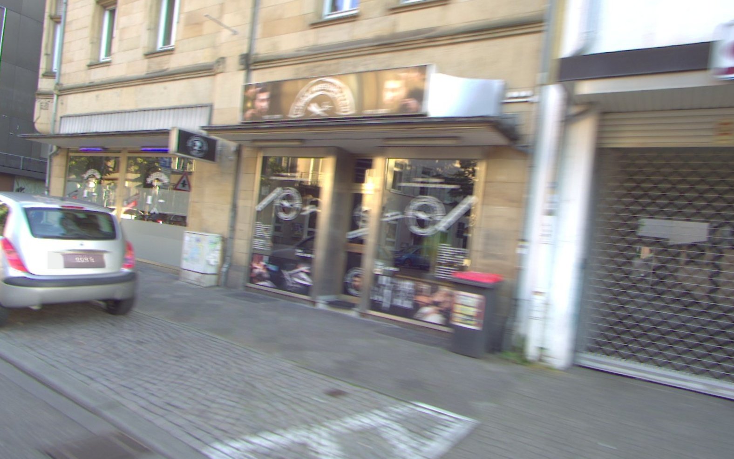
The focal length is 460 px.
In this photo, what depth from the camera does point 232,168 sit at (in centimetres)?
971

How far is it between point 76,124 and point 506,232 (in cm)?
1267

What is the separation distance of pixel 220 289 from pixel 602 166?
728 cm

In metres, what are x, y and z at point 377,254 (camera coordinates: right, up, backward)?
(0.18, -0.40, -7.71)

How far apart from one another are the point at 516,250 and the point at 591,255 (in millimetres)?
1002

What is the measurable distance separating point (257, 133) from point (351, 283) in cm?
305

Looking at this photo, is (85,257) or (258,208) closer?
(85,257)

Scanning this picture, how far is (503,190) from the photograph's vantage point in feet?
21.5

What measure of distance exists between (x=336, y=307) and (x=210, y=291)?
2.80 metres

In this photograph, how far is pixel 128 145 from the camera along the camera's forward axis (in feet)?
38.0

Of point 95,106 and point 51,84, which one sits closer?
point 95,106

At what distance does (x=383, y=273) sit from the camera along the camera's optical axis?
791 centimetres

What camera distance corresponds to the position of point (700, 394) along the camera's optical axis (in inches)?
213

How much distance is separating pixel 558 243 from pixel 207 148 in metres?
6.97

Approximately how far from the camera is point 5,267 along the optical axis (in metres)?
5.22

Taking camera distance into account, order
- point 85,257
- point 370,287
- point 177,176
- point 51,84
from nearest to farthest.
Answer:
point 85,257 < point 370,287 < point 51,84 < point 177,176

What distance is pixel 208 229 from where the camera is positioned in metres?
9.96

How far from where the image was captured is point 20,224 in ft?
17.8

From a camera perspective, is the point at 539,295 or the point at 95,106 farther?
the point at 95,106

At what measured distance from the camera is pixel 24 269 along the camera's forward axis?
17.4 ft

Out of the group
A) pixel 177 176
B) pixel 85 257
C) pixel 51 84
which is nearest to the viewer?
pixel 85 257

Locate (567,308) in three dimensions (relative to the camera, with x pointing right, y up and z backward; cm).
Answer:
(266, -101, -597)

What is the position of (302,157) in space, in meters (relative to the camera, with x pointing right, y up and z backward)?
(-1.20, 1.28, -8.75)
